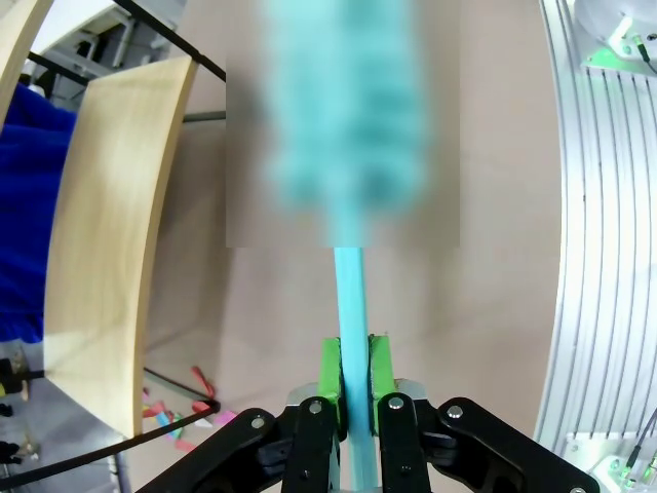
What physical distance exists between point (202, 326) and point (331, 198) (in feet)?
1.362

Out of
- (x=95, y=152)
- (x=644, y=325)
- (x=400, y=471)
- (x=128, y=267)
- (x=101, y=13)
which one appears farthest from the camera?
(x=101, y=13)

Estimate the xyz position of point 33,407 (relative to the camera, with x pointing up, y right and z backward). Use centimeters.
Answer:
(-123.8, -237.7, -210.4)

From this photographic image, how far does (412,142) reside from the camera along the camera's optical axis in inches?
4.68

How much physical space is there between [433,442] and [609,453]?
0.553 m

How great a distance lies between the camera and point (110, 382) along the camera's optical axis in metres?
0.326

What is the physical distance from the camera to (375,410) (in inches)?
4.44

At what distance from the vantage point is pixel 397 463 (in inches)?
3.07

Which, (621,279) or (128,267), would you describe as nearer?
(128,267)

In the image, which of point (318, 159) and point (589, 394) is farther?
point (589, 394)

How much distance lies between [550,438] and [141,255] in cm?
58.9

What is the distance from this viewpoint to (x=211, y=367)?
1.543 ft

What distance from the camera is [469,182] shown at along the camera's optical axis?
38.3cm

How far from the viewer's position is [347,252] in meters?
0.124

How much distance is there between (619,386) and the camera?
1.348 feet

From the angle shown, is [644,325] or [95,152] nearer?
[95,152]

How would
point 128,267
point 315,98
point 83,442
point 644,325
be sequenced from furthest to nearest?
point 83,442 > point 644,325 > point 128,267 > point 315,98

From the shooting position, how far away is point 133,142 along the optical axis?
13.29 inches

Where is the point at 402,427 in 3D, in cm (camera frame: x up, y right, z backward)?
(-4.7, 1.9, -9.2)

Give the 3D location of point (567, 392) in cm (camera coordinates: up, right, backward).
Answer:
(-20.6, 34.7, -44.2)

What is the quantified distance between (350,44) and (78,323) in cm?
40.6

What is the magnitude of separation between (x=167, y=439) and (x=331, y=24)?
0.585m

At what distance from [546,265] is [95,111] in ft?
1.807
